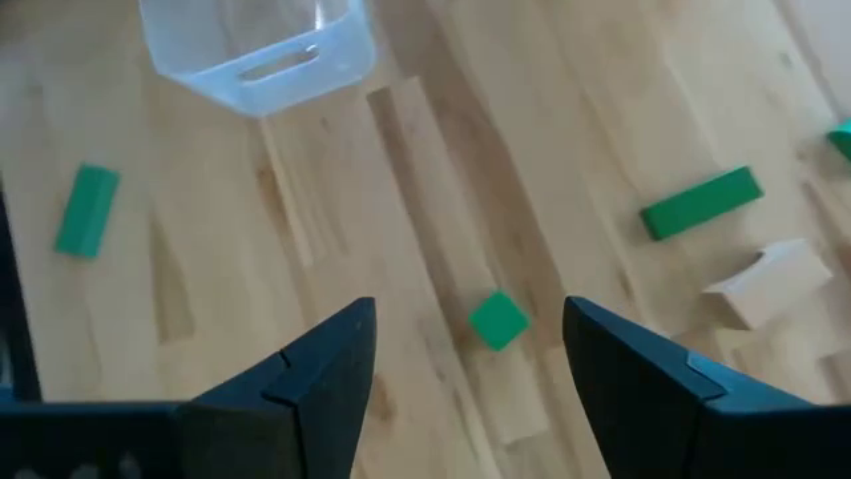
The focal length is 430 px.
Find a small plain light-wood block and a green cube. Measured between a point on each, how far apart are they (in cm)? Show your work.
Small plain light-wood block: at (787, 273), depth: about 26.6 cm
Green cube: at (497, 318), depth: about 28.0 cm
Difference in the image plane: about 18.1 cm
Depth difference = 28.0 - 26.6 = 1.4 cm
Total distance = sqrt(difference in the image plane^2 + depth difference^2) = sqrt(18.1^2 + 1.4^2) = 18.2 cm
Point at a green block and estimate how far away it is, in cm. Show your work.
Position in the image: (731, 190)
Edges: (646, 227), (754, 180)
Span in pixels = sqrt((754 - 646)^2 + (227 - 180)^2) = 118 px
Actual span: about 7.9 cm
Distance from the camera = focal length * actual span / span in pixels = 430 * 7.9 / 118 = 28.8 cm
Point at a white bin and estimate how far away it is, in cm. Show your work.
Position in the image: (261, 53)
Edges: (153, 58), (374, 58)
Span in pixels = 374 - 153 = 221 px
Actual span: about 14.8 cm
Distance from the camera = focal length * actual span / span in pixels = 430 * 14.8 / 221 = 28.8 cm
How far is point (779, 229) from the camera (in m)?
0.298
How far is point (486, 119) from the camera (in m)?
0.330
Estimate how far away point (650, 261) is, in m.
0.304
